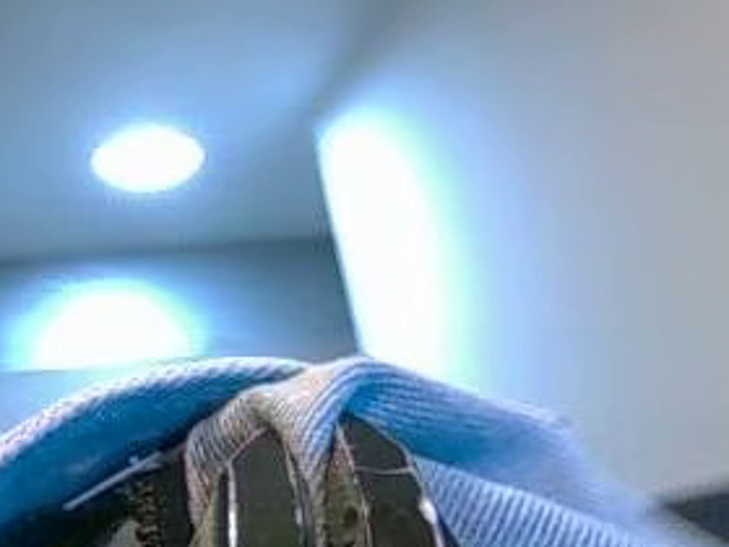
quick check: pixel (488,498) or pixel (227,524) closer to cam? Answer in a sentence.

I'd say pixel (227,524).

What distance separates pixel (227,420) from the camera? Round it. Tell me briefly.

Estimated at 0.11 m.

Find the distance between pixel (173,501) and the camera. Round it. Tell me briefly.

Estimated at 0.11 m.

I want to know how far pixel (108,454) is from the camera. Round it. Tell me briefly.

Close to 0.11 m.

